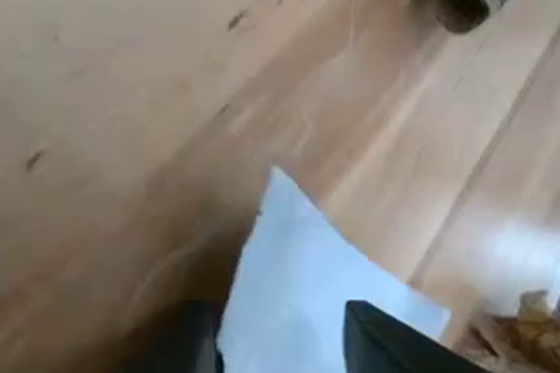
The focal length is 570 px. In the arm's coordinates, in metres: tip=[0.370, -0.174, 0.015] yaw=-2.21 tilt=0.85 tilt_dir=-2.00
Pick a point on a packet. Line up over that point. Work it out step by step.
Packet: pixel (307, 286)
Spot straight below the gripper: (252, 319)
Error right in the image ≈ 0.016 m
Error up in the image ≈ 0.004 m
Image right, in the arm's axes = (cos(yaw), sin(yaw)) = (cos(-2.21), sin(-2.21)) = (-0.597, -0.803)
Image up, in the arm's axes = (-sin(yaw), cos(yaw)) = (0.803, -0.597)
Move = error right × image right + error up × image up = 0.016 × (-0.597, -0.803) + 0.004 × (0.803, -0.597) = (-0.006, -0.015) m
New position = tip + move = (0.370, -0.174) + (-0.006, -0.015) = (0.364, -0.189) m
Distance to move = √((-0.006)² + (-0.015)²) = 0.016 m
Lined up before the move (within 0.02 m)? 0.016 < 0.02, so yes
